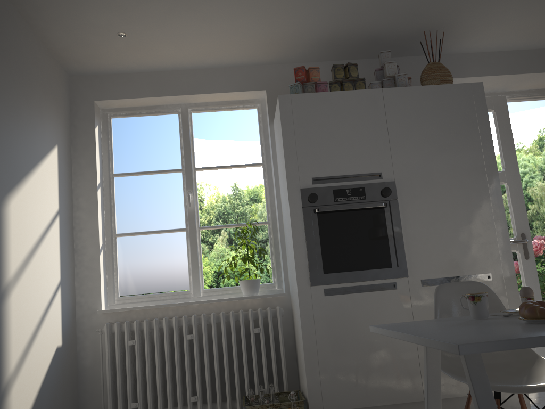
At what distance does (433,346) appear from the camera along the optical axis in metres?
1.27

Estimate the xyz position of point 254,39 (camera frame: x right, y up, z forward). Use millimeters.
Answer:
(-123, 1266, 3261)

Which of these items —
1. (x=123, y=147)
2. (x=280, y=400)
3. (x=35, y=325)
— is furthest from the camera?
(x=123, y=147)

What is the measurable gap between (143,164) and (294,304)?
1.59 metres

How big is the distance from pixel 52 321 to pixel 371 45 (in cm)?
288

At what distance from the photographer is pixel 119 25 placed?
2.95 m

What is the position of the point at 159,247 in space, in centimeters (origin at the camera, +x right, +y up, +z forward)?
(-85, -19, 355)

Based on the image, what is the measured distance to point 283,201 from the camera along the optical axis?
3.25 m

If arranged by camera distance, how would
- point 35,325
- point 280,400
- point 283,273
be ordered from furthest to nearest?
point 283,273 > point 280,400 > point 35,325

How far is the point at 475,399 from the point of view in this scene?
1.31m

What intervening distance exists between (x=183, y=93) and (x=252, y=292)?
157 cm

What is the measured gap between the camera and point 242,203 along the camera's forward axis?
40.8ft

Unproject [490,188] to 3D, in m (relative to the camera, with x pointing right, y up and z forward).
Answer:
(1.40, 0.22, 3.03)

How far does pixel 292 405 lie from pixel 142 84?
2.50 meters

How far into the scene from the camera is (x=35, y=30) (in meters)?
2.92

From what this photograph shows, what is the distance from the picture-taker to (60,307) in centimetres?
300

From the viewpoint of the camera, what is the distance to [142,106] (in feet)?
12.1

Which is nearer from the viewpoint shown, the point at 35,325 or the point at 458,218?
the point at 35,325

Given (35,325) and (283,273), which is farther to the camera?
(283,273)

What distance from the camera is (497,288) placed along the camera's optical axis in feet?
9.62

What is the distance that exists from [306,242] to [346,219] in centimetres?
30

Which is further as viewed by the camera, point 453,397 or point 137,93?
point 137,93

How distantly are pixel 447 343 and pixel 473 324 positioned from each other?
0.45 m
